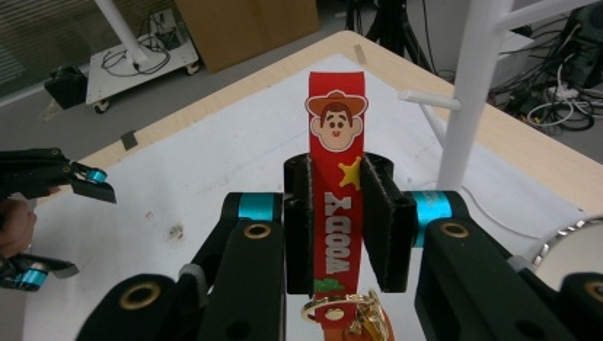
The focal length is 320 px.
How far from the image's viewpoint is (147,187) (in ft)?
1.37

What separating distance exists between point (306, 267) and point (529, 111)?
1394 mm

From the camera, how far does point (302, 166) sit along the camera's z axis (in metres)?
0.10

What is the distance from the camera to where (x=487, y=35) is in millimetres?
166

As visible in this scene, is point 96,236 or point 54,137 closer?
point 96,236

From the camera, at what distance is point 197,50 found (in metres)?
1.91

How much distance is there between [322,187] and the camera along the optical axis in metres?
0.11

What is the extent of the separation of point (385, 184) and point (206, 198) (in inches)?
12.89

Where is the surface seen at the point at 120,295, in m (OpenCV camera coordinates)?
(-0.031, 0.021, 0.054)

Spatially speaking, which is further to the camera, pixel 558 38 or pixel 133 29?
pixel 133 29

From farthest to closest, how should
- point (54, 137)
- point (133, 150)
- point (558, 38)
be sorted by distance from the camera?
point (54, 137), point (558, 38), point (133, 150)

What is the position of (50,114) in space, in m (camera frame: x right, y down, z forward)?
(-1.536, -0.344, 1.925)

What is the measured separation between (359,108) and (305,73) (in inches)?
17.05

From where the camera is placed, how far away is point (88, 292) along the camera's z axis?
33.2cm

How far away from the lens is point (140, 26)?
6.889 ft

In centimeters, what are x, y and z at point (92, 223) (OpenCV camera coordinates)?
(-26.1, 6.6, 39.4)

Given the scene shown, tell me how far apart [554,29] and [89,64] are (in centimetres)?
267.0

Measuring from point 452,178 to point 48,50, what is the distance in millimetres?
2684

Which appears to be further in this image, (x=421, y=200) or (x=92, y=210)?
(x=92, y=210)

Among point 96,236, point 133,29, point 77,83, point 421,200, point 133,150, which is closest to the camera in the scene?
point 421,200

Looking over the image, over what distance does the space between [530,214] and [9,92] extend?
9.559 feet

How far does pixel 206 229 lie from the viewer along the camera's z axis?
351 millimetres

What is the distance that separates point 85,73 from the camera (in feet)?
6.90
